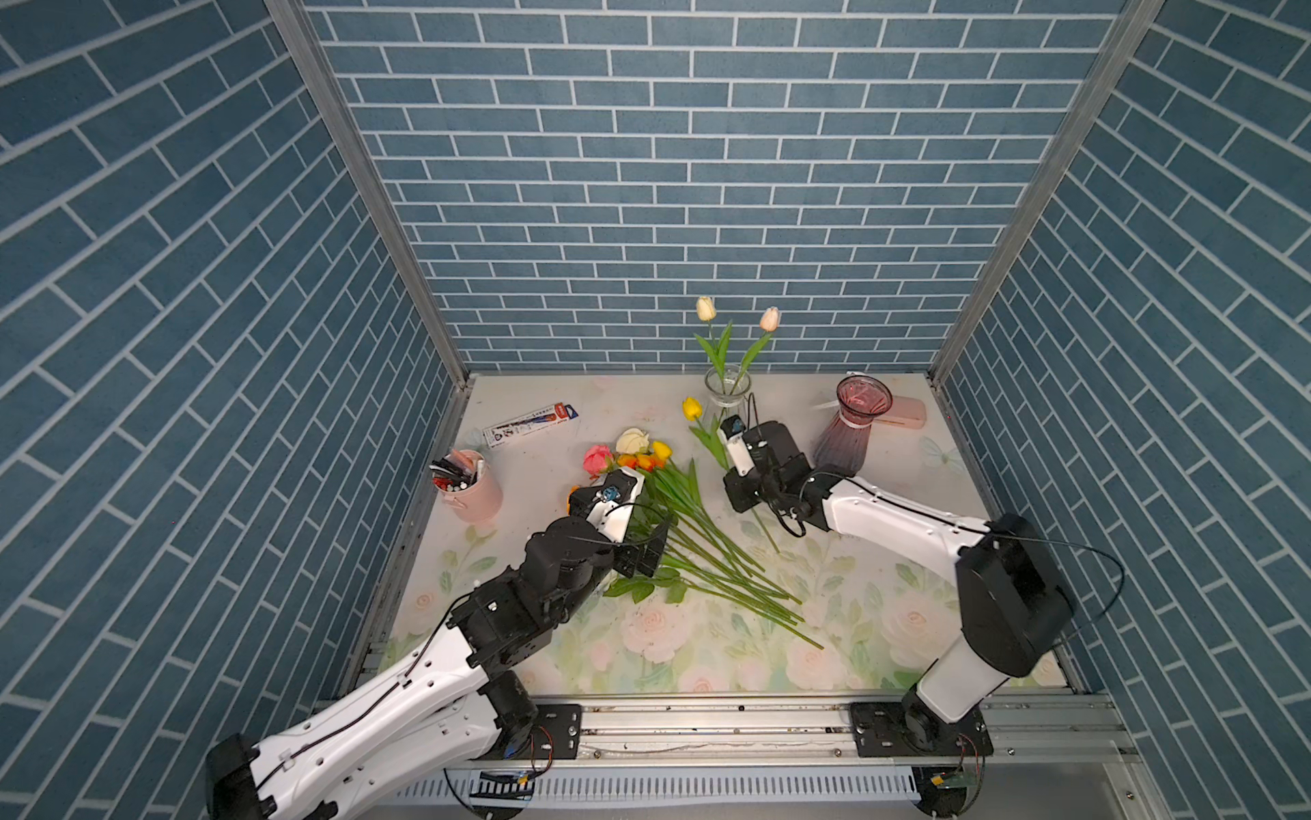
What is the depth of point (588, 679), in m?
0.803
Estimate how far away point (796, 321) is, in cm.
114.9
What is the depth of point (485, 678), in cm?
50.3
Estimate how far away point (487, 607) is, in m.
0.520
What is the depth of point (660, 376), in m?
1.258
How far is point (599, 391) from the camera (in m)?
1.210
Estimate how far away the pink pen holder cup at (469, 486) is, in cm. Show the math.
Edge pixels: (447, 504), (491, 467)
True size: about 9.8 cm
Size in the image = sqrt((491 - 447)^2 + (504 - 467)^2) = 57 px
Focal length: about 500 px
Distance = focal length * true size / size in the image = 500 * 9.8 / 57 = 86.0 cm
